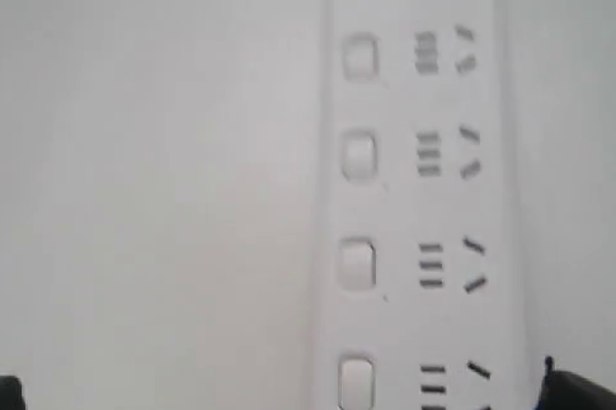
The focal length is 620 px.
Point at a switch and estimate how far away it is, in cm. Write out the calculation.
Position in the image: (357, 381)
Endpoints: (339, 386), (374, 386)
Span in pixels = 374 − 339 = 35 px
Actual span ≈ 1.1 cm
Distance = focal length × actual span / span in pixels = 620 × 1.1 / 35 = 19.5 cm
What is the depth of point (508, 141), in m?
0.227
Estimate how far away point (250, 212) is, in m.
0.273
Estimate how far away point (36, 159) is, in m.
0.311
